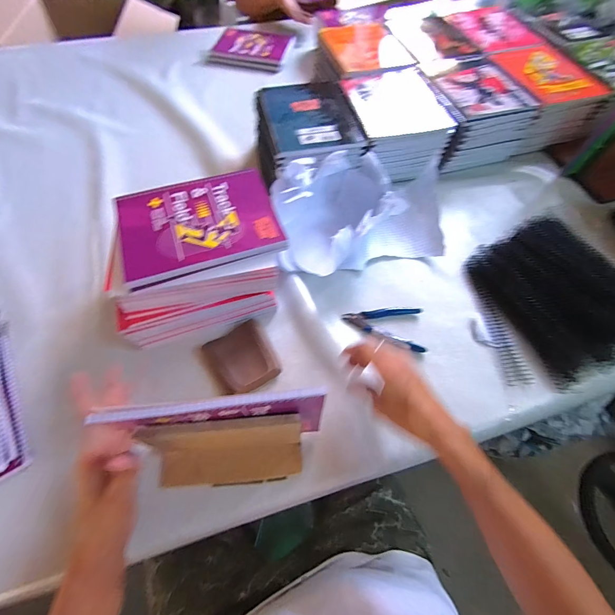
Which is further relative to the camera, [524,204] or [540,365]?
[524,204]

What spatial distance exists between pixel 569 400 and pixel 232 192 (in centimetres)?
55.8

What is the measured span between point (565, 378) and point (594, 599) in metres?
0.255

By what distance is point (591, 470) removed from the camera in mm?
1138

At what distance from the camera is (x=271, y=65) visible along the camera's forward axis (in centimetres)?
87.9

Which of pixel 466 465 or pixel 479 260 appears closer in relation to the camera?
pixel 466 465

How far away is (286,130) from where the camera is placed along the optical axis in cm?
54.7

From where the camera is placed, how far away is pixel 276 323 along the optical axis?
48.4 centimetres

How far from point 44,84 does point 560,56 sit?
4.151 ft

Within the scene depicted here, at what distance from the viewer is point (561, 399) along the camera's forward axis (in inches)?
17.27

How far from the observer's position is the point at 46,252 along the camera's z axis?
551 millimetres

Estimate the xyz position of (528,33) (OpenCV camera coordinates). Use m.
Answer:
(0.523, -0.647, 0.742)

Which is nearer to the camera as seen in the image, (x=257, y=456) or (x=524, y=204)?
(x=257, y=456)

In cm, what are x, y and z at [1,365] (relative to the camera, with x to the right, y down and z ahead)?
(-42.4, 8.0, 43.5)

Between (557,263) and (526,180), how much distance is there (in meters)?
0.284

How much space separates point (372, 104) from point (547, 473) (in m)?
1.334

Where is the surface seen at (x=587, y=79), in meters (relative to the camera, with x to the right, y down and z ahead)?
(0.579, -0.471, 0.648)

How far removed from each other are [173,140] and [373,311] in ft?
2.122

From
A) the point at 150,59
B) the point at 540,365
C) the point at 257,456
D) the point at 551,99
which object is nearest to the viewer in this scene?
the point at 257,456

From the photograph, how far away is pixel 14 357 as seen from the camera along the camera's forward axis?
0.454m

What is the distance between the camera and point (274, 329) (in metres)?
0.479

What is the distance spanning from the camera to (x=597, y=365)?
440mm

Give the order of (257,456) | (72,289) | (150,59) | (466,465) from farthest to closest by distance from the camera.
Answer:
(150,59) → (72,289) → (257,456) → (466,465)
